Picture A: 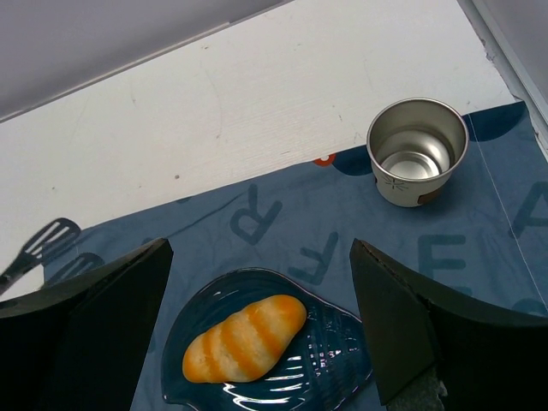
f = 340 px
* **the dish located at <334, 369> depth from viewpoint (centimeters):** 29.4
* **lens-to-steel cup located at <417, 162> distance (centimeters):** 34.0
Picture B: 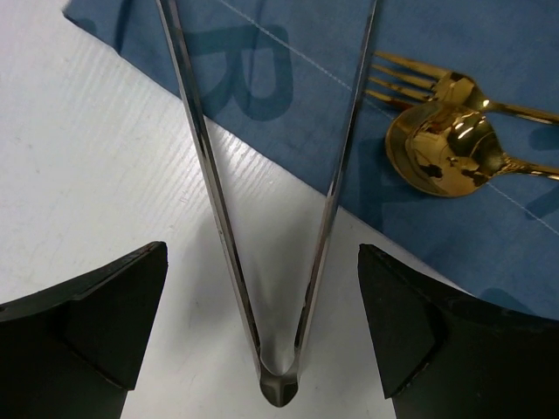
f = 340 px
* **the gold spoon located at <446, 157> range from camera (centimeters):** 14.6
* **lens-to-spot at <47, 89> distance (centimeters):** 18.0
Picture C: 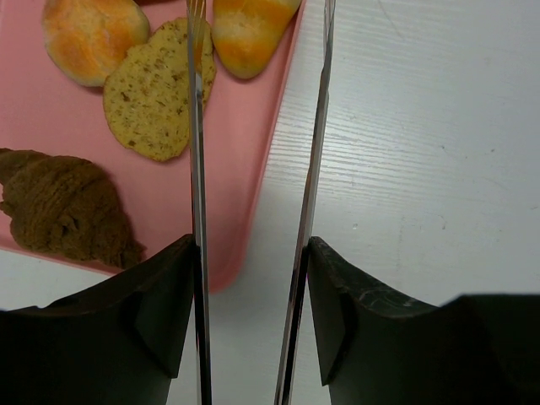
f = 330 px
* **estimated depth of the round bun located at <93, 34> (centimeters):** 20.3
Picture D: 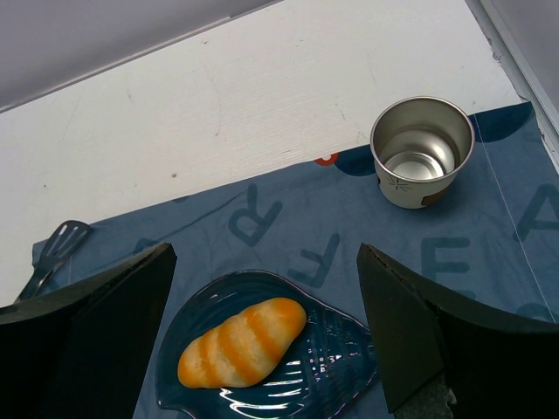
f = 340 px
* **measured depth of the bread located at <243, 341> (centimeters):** 29.4
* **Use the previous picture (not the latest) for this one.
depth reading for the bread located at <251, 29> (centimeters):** 21.1
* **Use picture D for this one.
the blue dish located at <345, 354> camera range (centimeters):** 29.4
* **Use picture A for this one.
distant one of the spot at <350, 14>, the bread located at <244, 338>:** spot at <350, 14>
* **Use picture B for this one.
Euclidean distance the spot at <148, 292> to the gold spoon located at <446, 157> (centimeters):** 13.4
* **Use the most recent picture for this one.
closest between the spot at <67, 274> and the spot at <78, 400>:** spot at <78, 400>
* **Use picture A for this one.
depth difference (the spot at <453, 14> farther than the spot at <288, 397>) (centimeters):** 9.4
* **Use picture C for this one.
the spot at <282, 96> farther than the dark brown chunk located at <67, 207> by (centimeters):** 3.4
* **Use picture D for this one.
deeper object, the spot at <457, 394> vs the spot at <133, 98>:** spot at <133, 98>
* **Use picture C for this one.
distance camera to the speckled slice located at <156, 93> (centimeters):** 21.5
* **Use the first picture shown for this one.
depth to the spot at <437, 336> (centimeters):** 7.8
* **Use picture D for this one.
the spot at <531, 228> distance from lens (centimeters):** 30.0
